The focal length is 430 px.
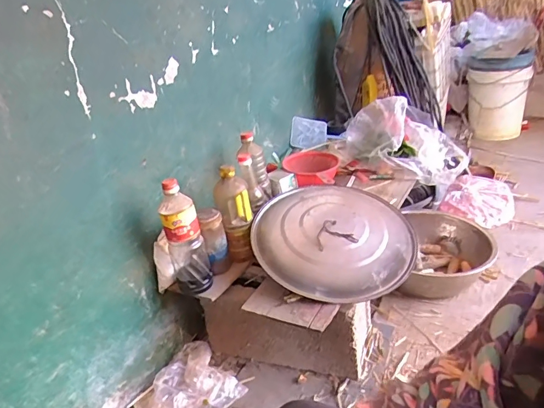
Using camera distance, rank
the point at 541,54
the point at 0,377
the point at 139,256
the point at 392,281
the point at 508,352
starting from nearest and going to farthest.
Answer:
the point at 508,352 < the point at 0,377 < the point at 392,281 < the point at 139,256 < the point at 541,54

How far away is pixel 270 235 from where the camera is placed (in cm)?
96.5

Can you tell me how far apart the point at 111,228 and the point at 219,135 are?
0.417 metres

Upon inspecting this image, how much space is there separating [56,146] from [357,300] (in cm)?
63.8

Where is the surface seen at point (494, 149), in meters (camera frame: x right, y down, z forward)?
(0.929, -0.225, 1.789)

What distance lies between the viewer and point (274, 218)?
3.279 feet

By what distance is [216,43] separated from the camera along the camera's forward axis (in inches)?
44.23

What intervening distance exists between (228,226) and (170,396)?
0.404 meters

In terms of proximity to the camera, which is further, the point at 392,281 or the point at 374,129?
the point at 374,129

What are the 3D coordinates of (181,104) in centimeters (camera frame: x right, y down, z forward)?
(-21.7, -24.0, 103.4)

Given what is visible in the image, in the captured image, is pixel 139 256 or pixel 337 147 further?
pixel 337 147

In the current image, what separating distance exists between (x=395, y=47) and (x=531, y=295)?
4.038 ft

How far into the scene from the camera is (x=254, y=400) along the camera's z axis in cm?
96.1

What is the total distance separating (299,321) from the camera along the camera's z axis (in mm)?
843

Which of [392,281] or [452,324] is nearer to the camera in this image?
[392,281]

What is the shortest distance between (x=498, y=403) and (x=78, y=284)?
785 mm

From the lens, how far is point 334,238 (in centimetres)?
93.7

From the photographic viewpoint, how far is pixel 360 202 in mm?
1038

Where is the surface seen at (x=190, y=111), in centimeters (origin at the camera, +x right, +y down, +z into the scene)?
(-20.3, -23.0, 106.3)

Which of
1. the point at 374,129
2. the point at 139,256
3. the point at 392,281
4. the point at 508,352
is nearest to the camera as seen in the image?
the point at 508,352

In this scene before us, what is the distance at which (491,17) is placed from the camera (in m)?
1.536

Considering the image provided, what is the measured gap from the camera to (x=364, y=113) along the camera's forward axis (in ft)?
4.490

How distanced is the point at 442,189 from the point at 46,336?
118.7cm
